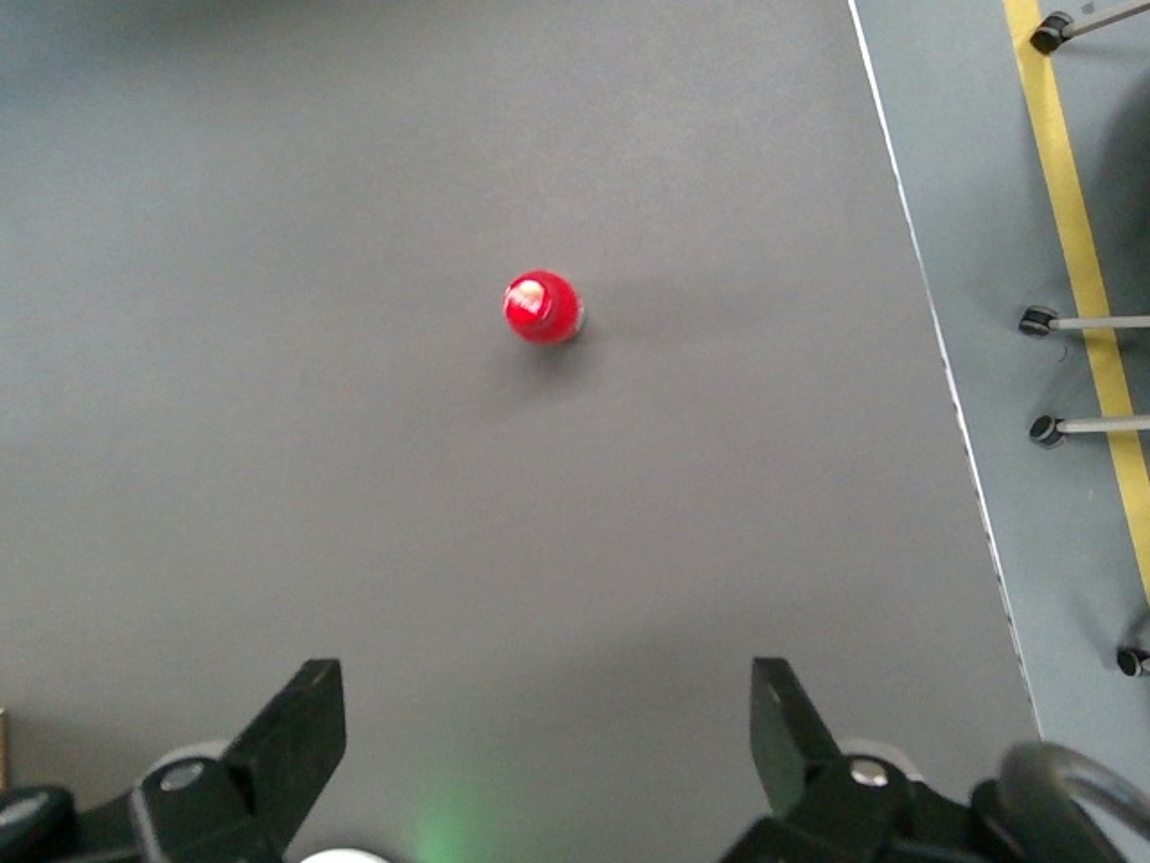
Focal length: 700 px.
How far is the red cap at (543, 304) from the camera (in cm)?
47.6
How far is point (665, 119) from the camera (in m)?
0.568
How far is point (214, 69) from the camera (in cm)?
57.9
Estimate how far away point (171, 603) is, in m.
0.639
